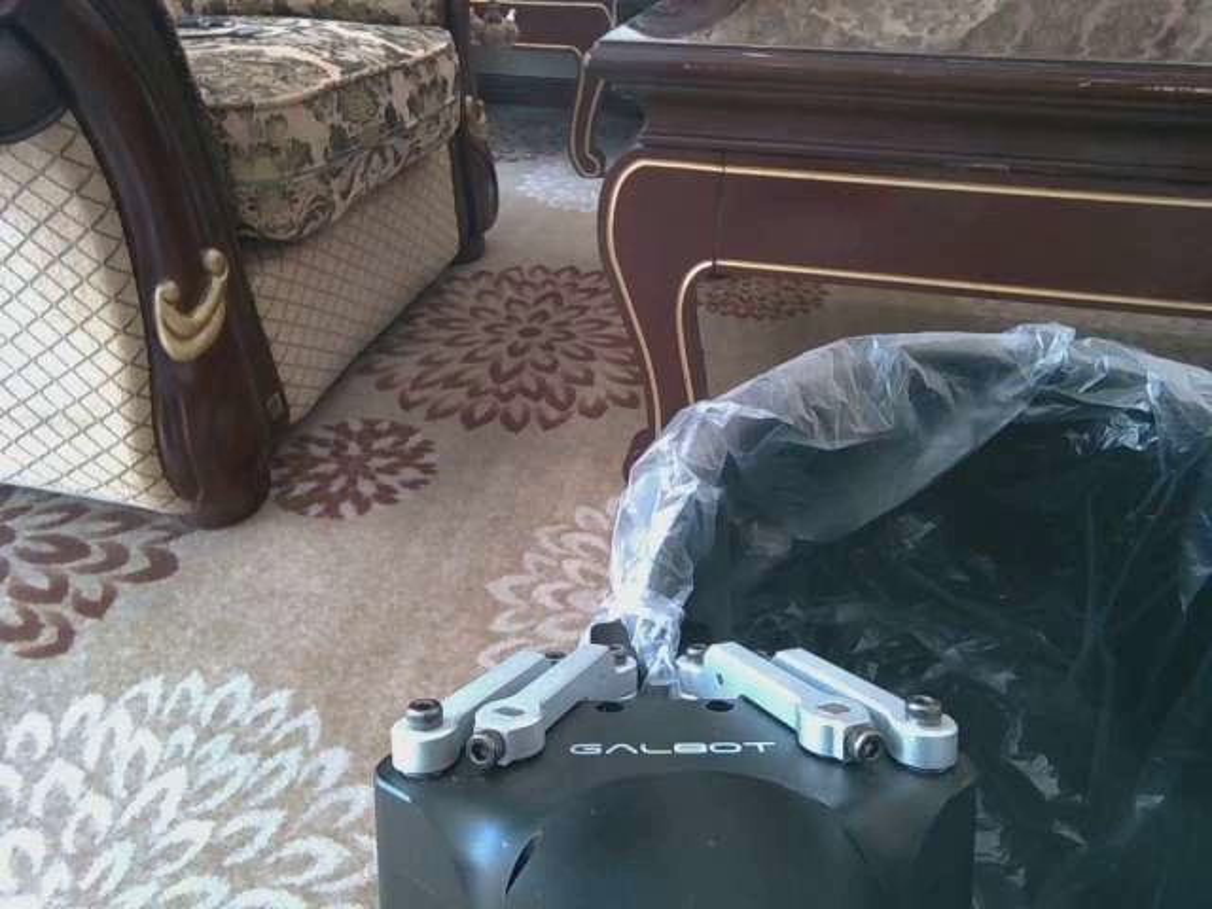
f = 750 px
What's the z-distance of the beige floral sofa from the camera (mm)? Depth: 752 millimetres.
